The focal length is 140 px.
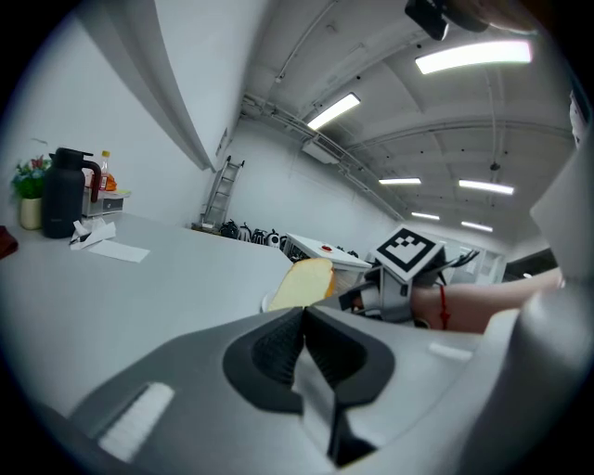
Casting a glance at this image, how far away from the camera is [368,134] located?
2.547m

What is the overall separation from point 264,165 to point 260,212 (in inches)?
44.78

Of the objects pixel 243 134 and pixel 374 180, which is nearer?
pixel 243 134

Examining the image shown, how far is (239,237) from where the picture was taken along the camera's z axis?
8.586 ft

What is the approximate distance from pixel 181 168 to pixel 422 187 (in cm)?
632.0

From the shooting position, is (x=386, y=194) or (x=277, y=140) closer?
(x=277, y=140)

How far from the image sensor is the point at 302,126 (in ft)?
8.672

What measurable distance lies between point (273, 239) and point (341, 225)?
232.2 centimetres

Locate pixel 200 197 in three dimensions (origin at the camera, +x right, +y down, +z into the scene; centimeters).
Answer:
(-185.0, -76.9, 231.0)

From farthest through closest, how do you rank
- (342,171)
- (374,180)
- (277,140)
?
(374,180) > (342,171) > (277,140)

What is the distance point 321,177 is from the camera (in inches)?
147.05

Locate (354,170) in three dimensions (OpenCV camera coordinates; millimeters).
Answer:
(1749, -2099, 3956)

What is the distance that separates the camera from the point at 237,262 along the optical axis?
16.69 inches

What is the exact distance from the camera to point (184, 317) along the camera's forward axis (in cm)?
16.2

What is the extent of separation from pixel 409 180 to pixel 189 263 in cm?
396.6

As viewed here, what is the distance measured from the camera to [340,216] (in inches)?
166.66

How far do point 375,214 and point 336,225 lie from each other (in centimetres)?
195.0

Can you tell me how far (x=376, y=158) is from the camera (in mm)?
3420

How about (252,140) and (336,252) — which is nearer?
(336,252)

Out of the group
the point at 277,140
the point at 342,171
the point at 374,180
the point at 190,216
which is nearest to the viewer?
the point at 190,216

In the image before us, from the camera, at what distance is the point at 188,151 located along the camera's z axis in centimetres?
119.1

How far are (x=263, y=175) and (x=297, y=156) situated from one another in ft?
3.507

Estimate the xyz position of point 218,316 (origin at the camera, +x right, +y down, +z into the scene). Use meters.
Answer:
(-0.132, 0.133, 0.197)
